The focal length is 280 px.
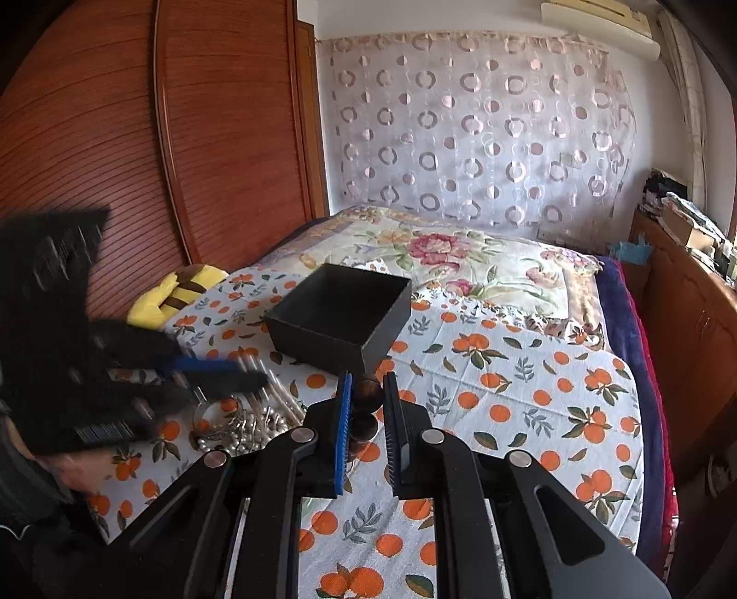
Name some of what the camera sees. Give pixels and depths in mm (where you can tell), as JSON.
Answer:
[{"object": "yellow striped plush", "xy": [180, 295], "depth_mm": 601}, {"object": "wooden wardrobe", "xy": [138, 161]}, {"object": "open black box", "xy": [341, 318], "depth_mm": 366}, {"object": "floral quilt", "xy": [438, 249], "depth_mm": 1140}, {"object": "orange-print bedspread", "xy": [507, 392], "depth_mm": 257}]

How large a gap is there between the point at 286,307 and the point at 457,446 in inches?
11.37

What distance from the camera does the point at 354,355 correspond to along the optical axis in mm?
258

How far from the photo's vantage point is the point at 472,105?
57.32 inches

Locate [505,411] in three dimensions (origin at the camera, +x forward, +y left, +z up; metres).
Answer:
(0.239, -0.134, -0.097)

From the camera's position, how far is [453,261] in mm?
1052

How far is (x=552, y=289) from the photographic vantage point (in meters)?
0.863

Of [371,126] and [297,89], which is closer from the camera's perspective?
[297,89]

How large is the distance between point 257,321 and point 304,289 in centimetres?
9.3

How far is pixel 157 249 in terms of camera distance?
754 mm

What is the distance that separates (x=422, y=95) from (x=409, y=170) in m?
0.615

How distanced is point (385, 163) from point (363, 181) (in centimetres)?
25.6

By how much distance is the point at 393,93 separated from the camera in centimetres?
162.6

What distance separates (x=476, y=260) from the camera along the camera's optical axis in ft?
3.445

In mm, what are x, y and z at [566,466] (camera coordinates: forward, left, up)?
(178, -178, -139)

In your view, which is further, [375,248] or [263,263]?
[375,248]

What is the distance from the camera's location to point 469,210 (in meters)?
1.925

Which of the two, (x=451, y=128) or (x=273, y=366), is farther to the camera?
(x=451, y=128)
